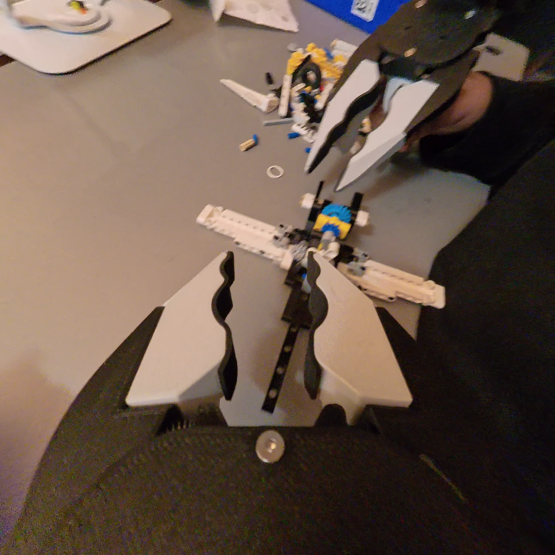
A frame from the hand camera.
In three-dimensional space, how far apart are pixel (346, 24) and pixel (246, 86)? Measure in millimeters. Format: JSON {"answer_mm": 282}
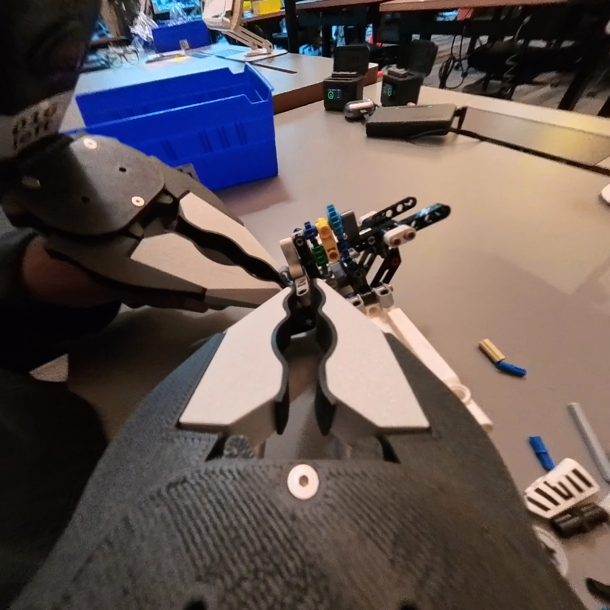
In three-dimensional space, how far apart are pixel (242, 266) and pixel (359, 361)? Measure in millimeters. Format: JSON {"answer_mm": 121}
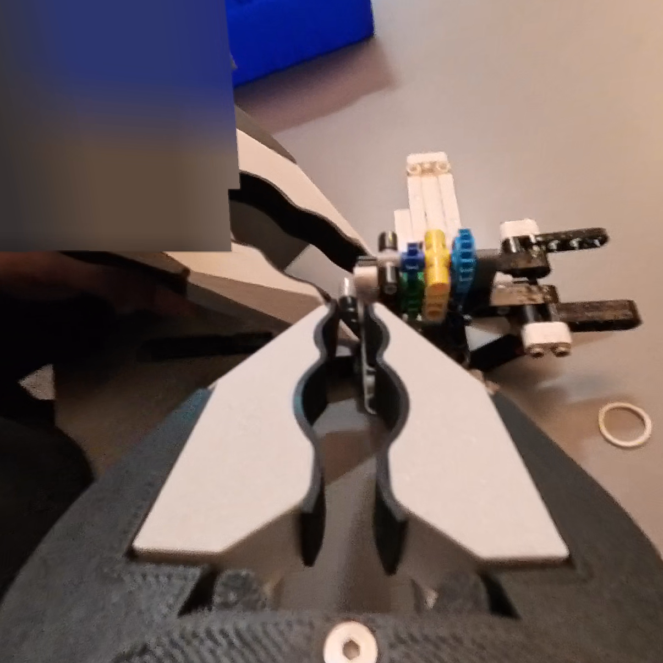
In three-dimensional space, how far apart are pixel (51, 488) and pixel (362, 177)? Measure in millimeters. Format: JSON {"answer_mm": 227}
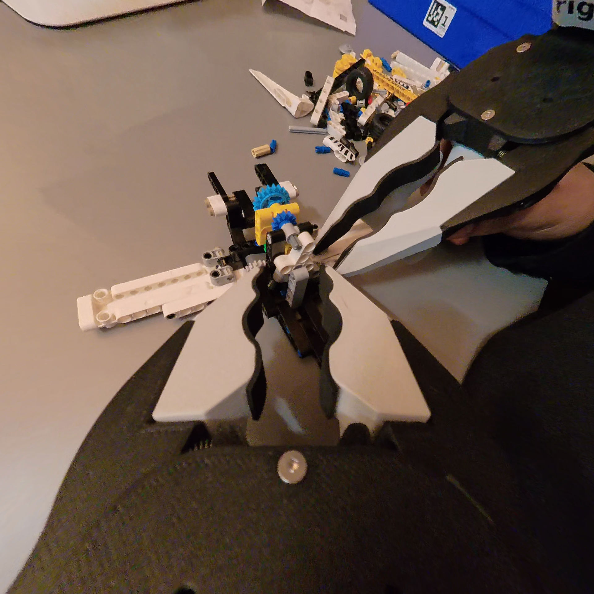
In three-dimensional space, how far apart are pixel (257, 207) and pixel (180, 48)? Measure in millimeters. Format: JSON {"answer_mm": 281}
